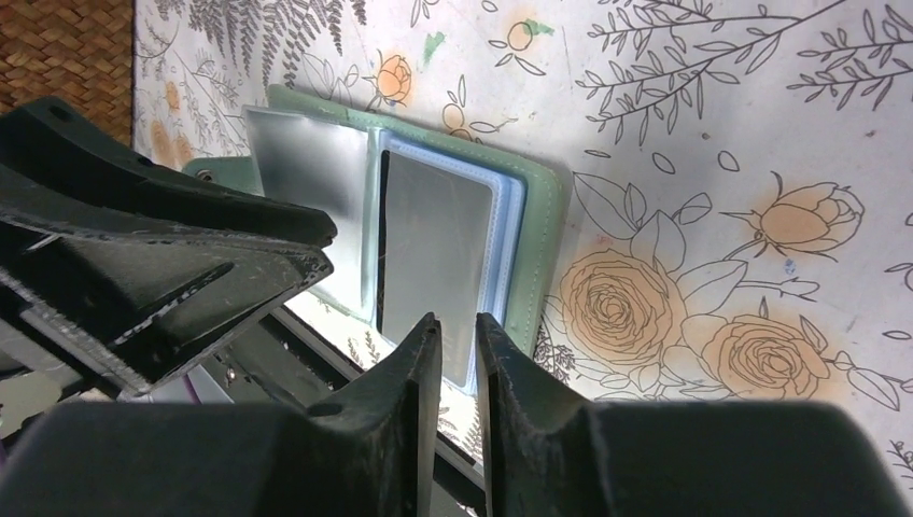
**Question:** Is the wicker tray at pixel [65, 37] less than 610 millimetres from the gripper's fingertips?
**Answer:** yes

